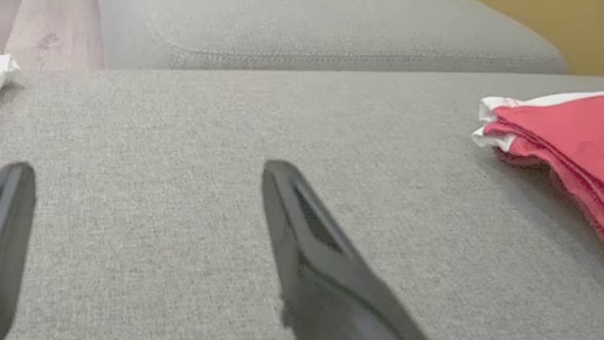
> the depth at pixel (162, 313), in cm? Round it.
Looks like 22 centimetres.
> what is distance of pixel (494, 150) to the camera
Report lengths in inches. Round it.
It's roughly 15 inches from the lens.
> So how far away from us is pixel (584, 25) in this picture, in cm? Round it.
Maybe 86 centimetres.
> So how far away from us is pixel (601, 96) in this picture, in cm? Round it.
Close to 37 centimetres.
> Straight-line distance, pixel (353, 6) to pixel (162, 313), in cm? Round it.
Around 62 centimetres.
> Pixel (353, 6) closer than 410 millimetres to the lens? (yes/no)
No.
